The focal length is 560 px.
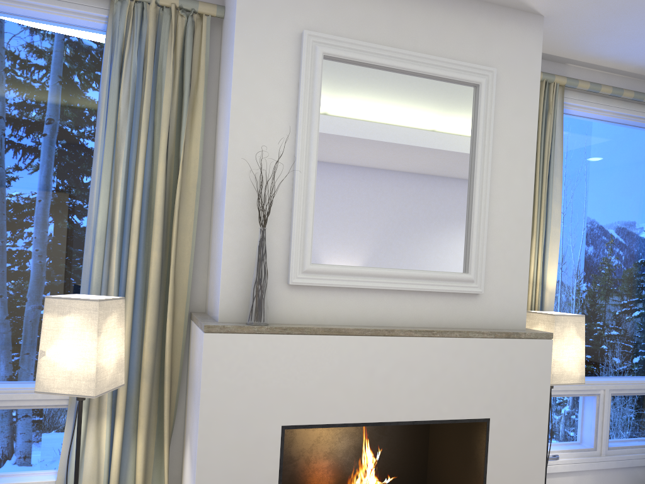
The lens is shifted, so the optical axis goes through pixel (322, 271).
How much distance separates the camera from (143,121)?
218 cm

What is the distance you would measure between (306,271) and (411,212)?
505mm

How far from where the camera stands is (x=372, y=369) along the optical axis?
82.4 inches

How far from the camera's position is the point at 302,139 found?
6.77 feet

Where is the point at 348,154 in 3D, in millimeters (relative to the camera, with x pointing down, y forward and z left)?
(-449, 2139, -98)

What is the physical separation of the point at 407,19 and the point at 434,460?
1.95 m

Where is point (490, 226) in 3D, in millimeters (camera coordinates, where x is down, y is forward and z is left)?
(-192, 2363, -711)

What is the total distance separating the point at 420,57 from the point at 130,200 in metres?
1.28

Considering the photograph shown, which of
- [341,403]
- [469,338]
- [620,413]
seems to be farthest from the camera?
[620,413]

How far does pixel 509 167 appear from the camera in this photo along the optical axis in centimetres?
239

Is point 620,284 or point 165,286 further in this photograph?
point 620,284

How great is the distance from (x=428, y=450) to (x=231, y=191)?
5.19 ft

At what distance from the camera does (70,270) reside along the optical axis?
2.27 meters

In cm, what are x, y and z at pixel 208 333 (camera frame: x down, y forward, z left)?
(21, 189, 39)

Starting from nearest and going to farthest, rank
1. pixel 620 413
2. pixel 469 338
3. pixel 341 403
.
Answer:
1. pixel 341 403
2. pixel 469 338
3. pixel 620 413

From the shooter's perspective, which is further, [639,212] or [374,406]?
[639,212]

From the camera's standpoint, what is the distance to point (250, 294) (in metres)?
1.97

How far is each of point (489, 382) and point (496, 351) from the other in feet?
0.43

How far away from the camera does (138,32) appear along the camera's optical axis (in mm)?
2195

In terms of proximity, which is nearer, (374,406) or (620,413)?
(374,406)

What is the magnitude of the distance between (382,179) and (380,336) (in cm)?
61

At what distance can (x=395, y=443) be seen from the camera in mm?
2639

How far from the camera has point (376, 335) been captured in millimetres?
2100
